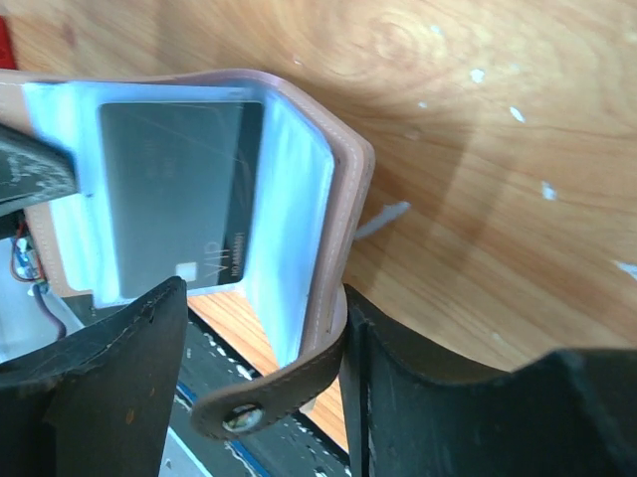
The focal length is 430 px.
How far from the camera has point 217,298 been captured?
0.726 feet

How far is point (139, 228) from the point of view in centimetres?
15.3

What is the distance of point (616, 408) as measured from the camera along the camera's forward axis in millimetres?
34

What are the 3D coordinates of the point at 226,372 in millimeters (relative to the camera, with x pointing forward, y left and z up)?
(241, 53, -77)

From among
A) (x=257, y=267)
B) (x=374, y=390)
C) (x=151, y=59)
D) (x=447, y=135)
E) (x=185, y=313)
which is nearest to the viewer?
(x=374, y=390)

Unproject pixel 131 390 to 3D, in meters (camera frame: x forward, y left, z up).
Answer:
(0.091, 0.042, -0.034)

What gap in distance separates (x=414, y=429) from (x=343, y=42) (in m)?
0.112

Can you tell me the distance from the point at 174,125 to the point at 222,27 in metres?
0.050

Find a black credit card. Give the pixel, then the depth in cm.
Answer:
(181, 190), 15.1 cm

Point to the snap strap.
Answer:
(275,397)

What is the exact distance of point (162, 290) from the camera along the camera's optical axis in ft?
0.427

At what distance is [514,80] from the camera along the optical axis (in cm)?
11.0

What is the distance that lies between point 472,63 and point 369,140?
3.7cm

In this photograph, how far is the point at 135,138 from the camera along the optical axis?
13.4cm

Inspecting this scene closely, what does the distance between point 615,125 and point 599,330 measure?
0.052 metres

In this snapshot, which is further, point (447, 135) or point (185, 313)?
point (185, 313)

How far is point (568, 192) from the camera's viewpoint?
0.365 ft

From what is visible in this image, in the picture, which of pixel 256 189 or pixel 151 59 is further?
pixel 151 59

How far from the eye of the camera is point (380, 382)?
0.272 feet
